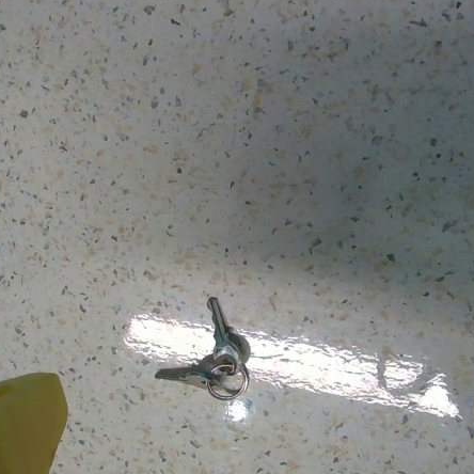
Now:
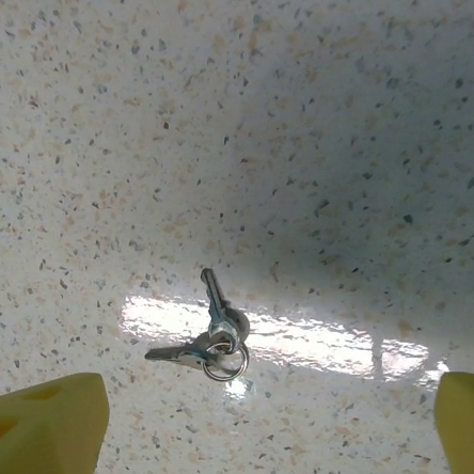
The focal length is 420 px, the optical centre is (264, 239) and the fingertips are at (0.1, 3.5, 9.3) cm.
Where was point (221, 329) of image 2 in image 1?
[224, 352]
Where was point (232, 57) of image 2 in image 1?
[238, 113]
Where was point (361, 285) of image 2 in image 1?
[350, 315]
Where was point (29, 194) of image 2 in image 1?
[55, 227]
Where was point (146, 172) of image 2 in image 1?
[161, 210]
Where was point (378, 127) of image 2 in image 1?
[364, 177]
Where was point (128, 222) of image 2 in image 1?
[143, 254]
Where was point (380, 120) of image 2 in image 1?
[366, 171]
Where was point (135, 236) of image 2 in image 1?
[149, 266]
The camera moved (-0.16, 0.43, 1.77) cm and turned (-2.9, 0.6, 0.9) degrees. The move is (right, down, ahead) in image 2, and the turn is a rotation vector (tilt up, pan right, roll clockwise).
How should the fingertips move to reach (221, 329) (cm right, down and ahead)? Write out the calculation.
In image 1: (224, 352)
Lens distortion: small
Corrected for the turn = (224, 352) rotated by (2.9, -0.6, -0.9) degrees = (222, 330)
Shift in x = 222 - 221 = 1 px, too small to triangulate
Estimated depth ≈ 14.5 cm
Right of the camera = (x - centre x) · depth / focal length = (221 - 264) · 14.5 / 420 = -1.5 cm
Down from the camera = (y - centre y) · depth / focal length = (329 - 239) · 14.5 / 420 = 3.1 cm
Offset = (right, down, depth) - fingertips = (-1.5, 3.1, 14.5) - (0.1, 3.5, 9.3) = (-1.6, -0.4, 5.2) cm
Would closing now pinch that exact spot? no
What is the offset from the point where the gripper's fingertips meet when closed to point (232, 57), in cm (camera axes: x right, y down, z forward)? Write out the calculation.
In image 1: (238, 113)
Lens distortion: small
Corrected for the turn = (238, 113) rotated by (2.9, -0.6, -0.9) degrees = (231, 90)
Shift in y = 90 - 57 = 33 px
Pixels from centre = 90 - 239 = -149 px
Depth = (focal length · move down - pixels from centre · move ahead) / shift = (420 · 0.43 - (-149) · 1.77) / 33 = (180.6 - (-263.73)) / 33 = 444.33 / 33 = 13.5 cm
Right of the camera = (x - centre x) · depth / focal length = (232 - 264) · 13.5 / 420 = -1.0 cm
Down from the camera = (y - centre y) · depth / focal length = (57 - 239) · 13.5 / 420 = -5.8 cm
Offset = (right, down, depth) - fingertips = (-1.0, -5.8, 13.5) - (0.1, 3.5, 9.3) = (-1.1, -9.3, 4.2) cm
Would closing now pinch that exact spot? no
